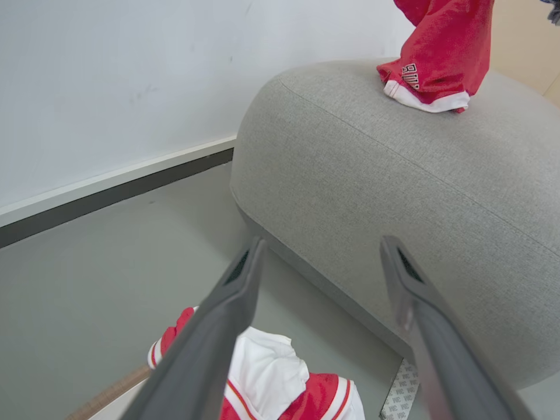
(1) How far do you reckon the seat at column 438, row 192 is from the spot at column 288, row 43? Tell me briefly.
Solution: Estimated: 58.9 centimeters.
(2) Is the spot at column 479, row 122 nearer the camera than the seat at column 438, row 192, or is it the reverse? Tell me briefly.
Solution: The nearer one is the seat at column 438, row 192.
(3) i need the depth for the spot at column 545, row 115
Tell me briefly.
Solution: Approximately 48.9 centimeters.
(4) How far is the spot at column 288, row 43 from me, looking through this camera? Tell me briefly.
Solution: Roughly 71.7 centimeters.
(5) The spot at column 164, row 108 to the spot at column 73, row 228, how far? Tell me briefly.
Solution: That's roughly 27.6 centimeters.
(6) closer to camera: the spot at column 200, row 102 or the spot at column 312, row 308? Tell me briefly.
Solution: Should be the spot at column 312, row 308.
